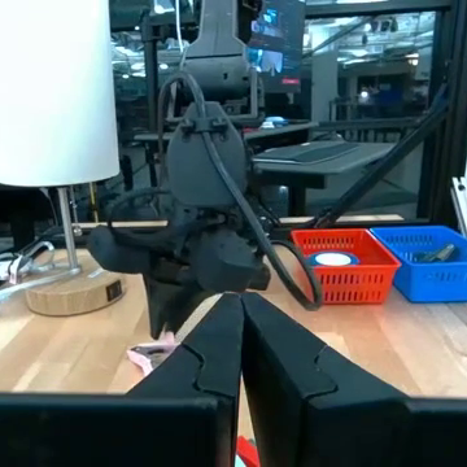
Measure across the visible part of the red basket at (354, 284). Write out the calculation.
Physical span ≈ 10.3 cm
Edges: (313, 267), (398, 267)
Span in the image = 398 - 313 = 85 px
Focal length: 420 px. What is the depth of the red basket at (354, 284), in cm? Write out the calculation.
Depth = focal length × physical span / span in the image = 420 × 10.3 / 85 = 50.9 cm
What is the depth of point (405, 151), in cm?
72.3
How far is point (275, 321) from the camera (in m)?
0.09
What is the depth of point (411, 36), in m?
3.01
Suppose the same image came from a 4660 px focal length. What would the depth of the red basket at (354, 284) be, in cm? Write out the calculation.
Depth = focal length × physical span / span in the image = 4660 × 10.3 / 85 = 564.7 cm
